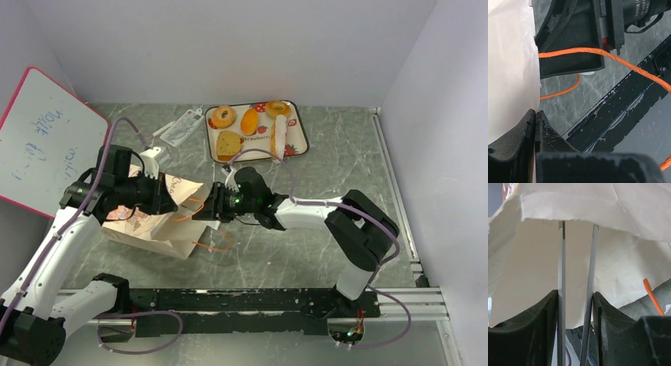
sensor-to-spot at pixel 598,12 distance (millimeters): 183
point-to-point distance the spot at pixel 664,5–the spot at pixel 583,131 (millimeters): 275
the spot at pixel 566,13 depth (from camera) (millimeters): 179
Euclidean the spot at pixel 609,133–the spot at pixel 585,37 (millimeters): 299
